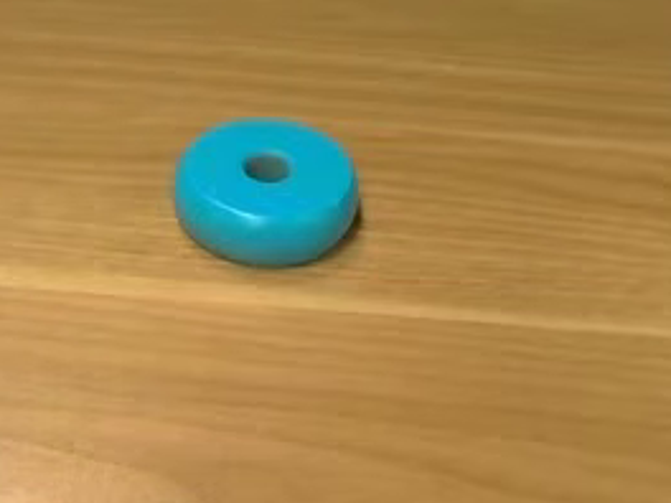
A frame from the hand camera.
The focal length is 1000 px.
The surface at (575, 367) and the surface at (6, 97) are 23.2 cm apart.
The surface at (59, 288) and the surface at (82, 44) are 15.0 cm apart.
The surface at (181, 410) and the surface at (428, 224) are 12.0 cm apart.
